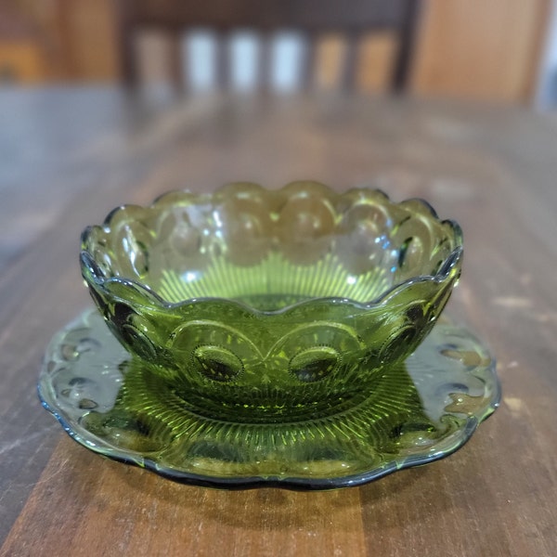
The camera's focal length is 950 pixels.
Prompt: Which one is closer up, the surface at x=106, y=346 or the surface at x=217, y=262?
Response: the surface at x=106, y=346

Prompt: Where along the depth axis is the green glass plate at x=269, y=447, counting from the camera?
Response: 391 millimeters

Prompt: closest to cam between the surface at x=31, y=467 and the surface at x=241, y=260?
Response: the surface at x=31, y=467

